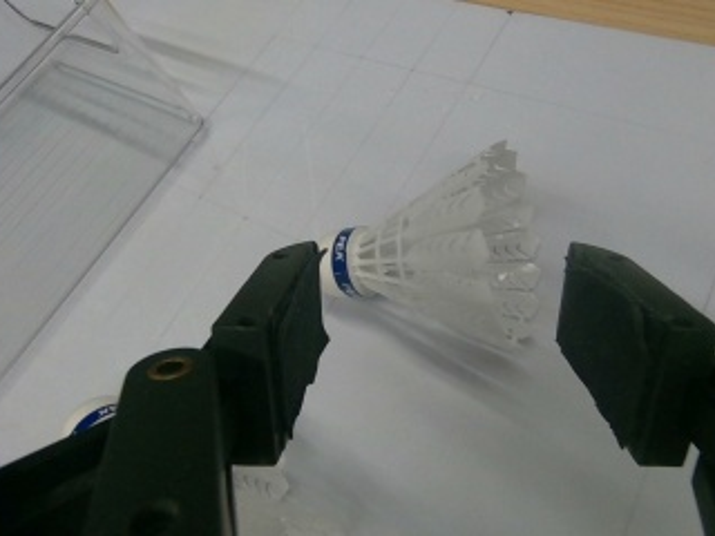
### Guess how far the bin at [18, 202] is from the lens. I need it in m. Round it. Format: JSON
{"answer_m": 0.27}

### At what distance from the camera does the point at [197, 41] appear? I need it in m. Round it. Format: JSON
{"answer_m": 0.29}

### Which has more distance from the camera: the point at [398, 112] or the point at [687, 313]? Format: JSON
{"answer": "point at [398, 112]"}

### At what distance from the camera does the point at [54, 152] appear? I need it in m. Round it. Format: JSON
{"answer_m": 0.28}

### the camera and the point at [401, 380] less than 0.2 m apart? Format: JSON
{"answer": true}

